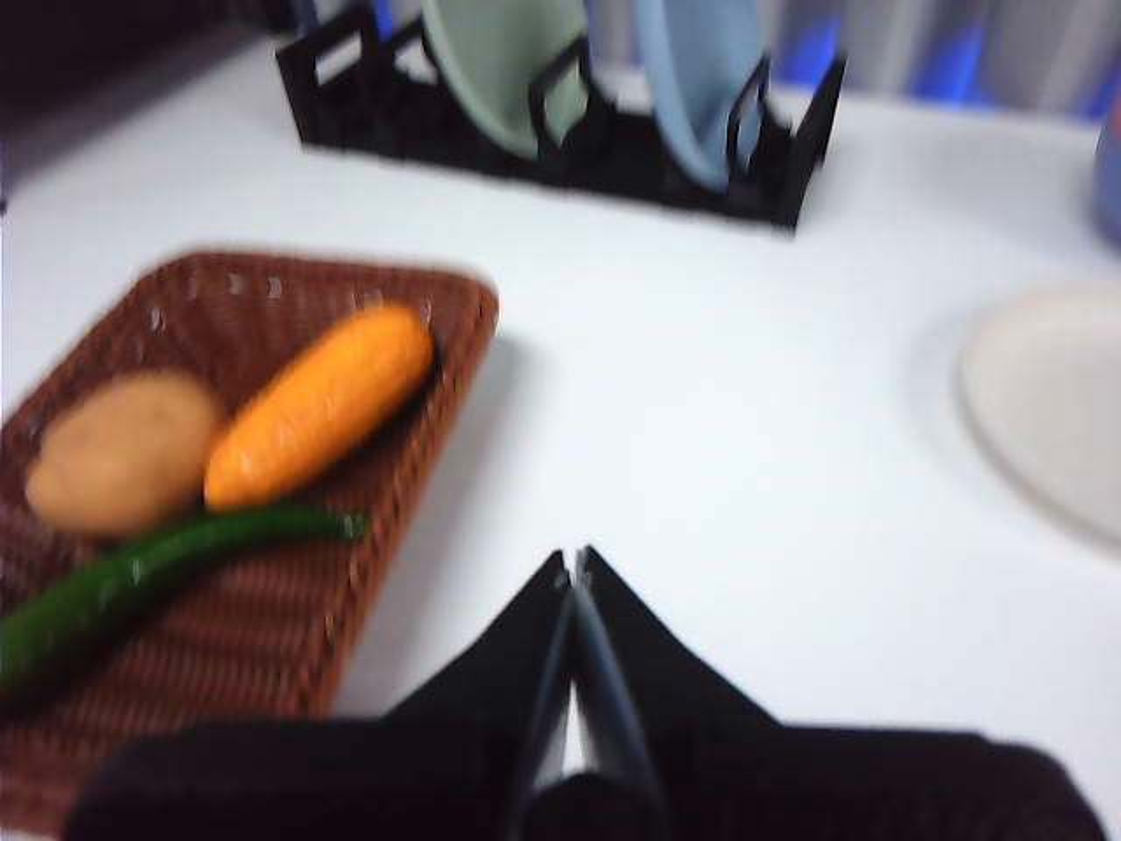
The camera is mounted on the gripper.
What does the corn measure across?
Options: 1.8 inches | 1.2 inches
1.8 inches

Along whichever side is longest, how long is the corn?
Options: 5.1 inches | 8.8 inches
5.1 inches

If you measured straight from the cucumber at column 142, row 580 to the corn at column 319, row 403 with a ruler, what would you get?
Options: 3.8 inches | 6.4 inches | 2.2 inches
3.8 inches

